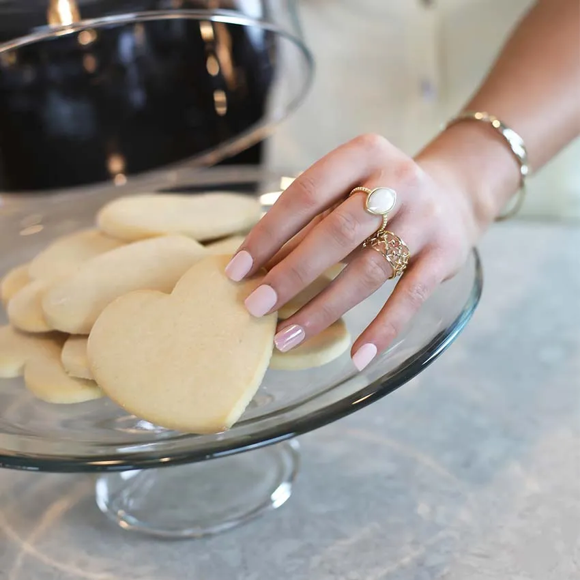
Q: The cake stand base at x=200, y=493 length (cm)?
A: close to 9.3 cm
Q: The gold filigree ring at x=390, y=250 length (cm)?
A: close to 2.0 cm
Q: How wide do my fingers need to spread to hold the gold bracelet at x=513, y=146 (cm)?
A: Looks like 5.2 cm.
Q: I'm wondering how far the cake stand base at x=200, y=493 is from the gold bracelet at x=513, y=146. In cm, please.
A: roughly 23.3 cm
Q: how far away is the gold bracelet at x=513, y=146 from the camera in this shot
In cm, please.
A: It's 52.4 cm away.
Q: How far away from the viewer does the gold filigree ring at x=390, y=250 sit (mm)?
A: Approximately 446 mm.
